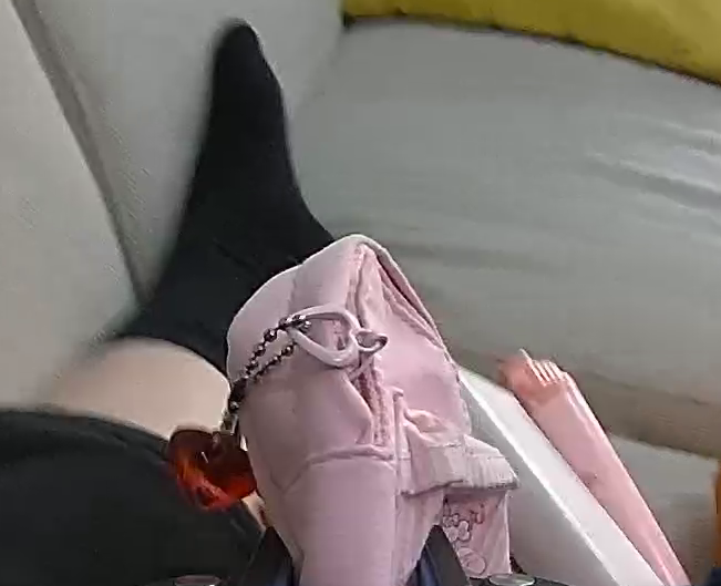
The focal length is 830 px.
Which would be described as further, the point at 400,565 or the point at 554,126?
the point at 554,126

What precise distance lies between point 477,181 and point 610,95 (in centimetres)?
23.1

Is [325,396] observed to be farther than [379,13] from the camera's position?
No

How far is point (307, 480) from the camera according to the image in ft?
0.414

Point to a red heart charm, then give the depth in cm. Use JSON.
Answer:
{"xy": [213, 465], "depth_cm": 15.4}

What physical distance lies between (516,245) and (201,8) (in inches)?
9.80

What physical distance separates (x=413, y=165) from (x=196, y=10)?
19.3cm

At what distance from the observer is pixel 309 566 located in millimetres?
118

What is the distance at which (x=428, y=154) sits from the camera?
1.987 feet

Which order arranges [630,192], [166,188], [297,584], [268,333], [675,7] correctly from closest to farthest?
[297,584] < [268,333] < [166,188] < [630,192] < [675,7]

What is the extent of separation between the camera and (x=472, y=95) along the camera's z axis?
694mm

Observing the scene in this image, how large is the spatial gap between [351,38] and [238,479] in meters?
0.714

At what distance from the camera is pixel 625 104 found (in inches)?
28.09

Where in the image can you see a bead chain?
(255, 360)

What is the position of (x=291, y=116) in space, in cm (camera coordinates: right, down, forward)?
(-5.5, -14.2, 65.9)

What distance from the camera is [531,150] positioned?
0.622 meters

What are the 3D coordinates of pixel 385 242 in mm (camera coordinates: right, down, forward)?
(16, -31, 509)

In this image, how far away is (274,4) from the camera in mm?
617

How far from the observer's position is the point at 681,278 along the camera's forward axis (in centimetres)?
51.2
